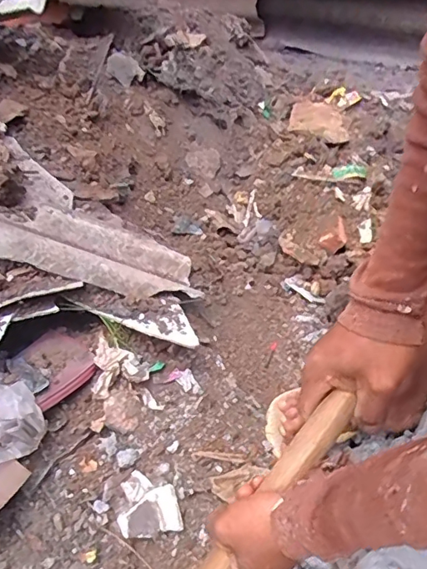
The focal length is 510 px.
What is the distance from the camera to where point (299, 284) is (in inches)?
36.80

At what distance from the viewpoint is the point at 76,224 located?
69.2 cm

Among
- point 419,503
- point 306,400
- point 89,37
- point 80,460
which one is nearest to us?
point 419,503

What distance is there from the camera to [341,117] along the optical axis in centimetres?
120.3

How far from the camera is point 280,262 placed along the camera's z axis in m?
0.96

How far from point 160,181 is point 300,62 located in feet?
5.79

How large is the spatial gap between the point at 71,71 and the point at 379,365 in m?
0.90

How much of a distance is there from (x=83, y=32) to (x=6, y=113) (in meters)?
0.47

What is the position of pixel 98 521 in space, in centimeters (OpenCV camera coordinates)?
(-12.8, 26.5, 53.5)

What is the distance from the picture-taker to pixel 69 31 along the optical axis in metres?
1.17

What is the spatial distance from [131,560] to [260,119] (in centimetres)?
97.3

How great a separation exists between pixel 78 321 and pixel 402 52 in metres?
2.27

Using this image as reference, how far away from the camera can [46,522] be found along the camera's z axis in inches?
20.23

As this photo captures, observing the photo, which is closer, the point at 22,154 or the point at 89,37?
the point at 22,154

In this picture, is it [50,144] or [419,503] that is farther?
[50,144]

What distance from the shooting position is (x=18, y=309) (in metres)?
0.60

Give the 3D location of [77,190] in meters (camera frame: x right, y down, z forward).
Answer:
(-0.215, -0.145, 0.794)

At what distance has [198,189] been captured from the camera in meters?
1.04

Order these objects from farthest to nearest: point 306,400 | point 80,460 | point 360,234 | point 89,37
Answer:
point 89,37
point 360,234
point 80,460
point 306,400

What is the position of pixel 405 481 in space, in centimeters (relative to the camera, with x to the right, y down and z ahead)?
(11.0, 11.5, 29.4)

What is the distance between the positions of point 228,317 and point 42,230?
0.982ft

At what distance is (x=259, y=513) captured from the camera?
35.9 cm

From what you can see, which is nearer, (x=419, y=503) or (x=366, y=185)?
(x=419, y=503)
